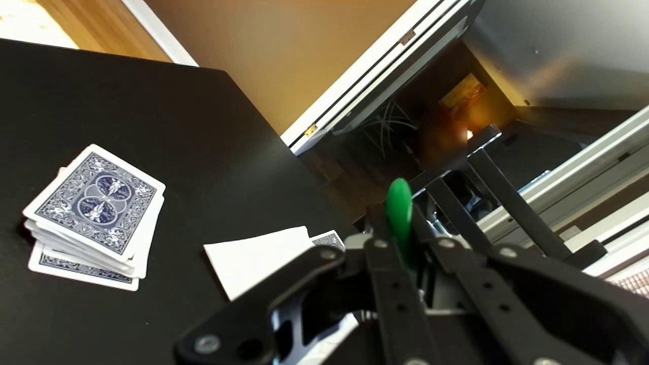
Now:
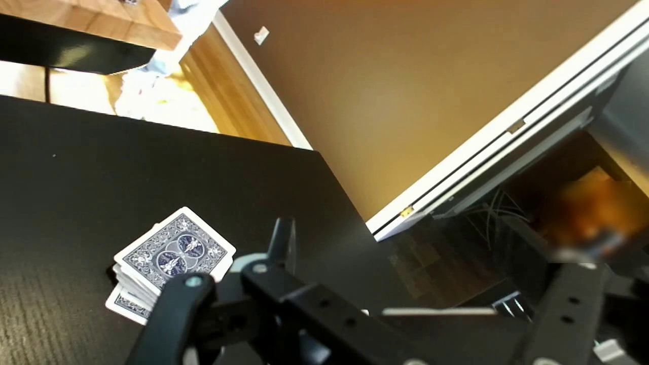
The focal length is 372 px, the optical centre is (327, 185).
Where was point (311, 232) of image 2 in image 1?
[237, 159]
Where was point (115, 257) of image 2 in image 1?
[25, 212]
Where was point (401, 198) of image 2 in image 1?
[304, 117]
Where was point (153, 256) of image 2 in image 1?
[73, 204]
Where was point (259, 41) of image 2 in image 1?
out of view
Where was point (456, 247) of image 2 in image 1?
[356, 159]
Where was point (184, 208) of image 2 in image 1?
[92, 145]
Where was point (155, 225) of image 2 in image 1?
[61, 169]
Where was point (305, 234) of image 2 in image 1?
[231, 162]
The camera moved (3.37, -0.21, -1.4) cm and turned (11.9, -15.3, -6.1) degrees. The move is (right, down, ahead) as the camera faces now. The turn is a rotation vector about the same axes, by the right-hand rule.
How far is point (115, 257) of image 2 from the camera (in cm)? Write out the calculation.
Same point in image 1: (25, 212)
Lens distortion: small
Corrected for the turn = (25, 212) rotated by (-11.9, 15.3, 6.1) degrees = (153, 258)
Disparity in x = 153 - 115 = 38 px
Pixels from centre = 153 - 327 = -174 px
Depth = (focal length * move right - pixels from centre * move ahead) / disparity = (372 * 3.37 - (-174) * (-1.4)) / 38 = (1253.64 - 243.6) / 38 = 1010.04 / 38 = 26.6 cm
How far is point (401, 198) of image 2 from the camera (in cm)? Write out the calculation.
Same point in image 1: (304, 117)
Lens distortion: small
Corrected for the turn = (304, 117) rotated by (-11.9, 15.3, 6.1) degrees = (408, 198)
Disparity in x = 408 - 401 = 7 px, too small to triangulate
Estimated depth ≈ 238.1 cm
